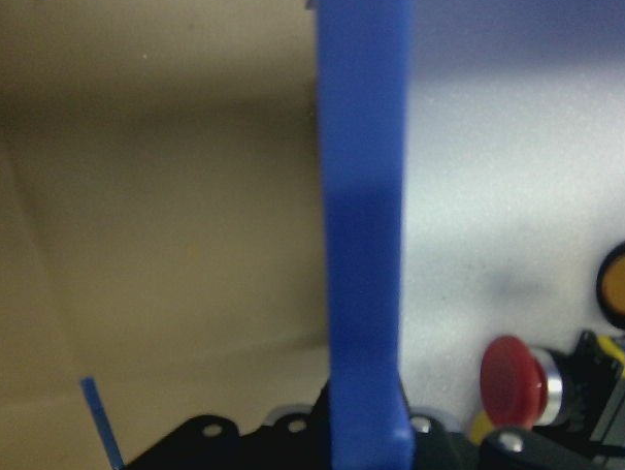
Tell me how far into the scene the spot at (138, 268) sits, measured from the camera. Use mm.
306mm.

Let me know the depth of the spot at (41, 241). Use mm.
I'd say 300mm.

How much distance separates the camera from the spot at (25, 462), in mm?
About 340mm.

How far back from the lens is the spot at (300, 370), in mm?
The camera is 326mm from the spot at (300, 370).

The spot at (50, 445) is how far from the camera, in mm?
It's about 338mm away.

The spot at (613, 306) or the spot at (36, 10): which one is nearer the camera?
Pretty sure it's the spot at (36, 10).

